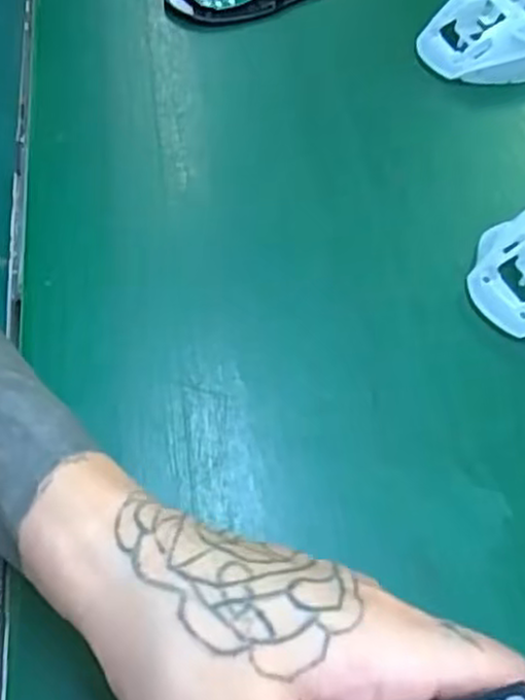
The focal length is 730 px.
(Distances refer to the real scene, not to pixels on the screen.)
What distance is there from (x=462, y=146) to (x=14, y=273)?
9.64 inches

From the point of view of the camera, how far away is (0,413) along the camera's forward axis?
0.708 feet

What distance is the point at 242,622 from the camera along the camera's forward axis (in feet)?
0.609

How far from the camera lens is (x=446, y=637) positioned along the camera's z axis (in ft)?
0.664

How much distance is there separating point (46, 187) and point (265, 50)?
0.157m

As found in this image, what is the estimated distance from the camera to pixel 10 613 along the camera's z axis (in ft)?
0.866

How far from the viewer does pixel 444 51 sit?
1.412 feet

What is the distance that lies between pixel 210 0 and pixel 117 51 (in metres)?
0.069

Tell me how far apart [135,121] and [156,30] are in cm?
8.2

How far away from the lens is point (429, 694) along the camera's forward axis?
196 mm

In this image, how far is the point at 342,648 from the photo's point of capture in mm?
187

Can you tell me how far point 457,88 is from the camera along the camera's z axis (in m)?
0.429

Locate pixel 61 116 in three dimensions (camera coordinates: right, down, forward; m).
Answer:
(-0.115, -0.133, 0.400)

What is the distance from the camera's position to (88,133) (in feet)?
1.284

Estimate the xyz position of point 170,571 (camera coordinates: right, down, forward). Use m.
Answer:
(-0.025, 0.057, 0.192)

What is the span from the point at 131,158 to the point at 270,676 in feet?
0.918

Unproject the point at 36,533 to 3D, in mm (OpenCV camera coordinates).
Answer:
(-62, 50, 198)
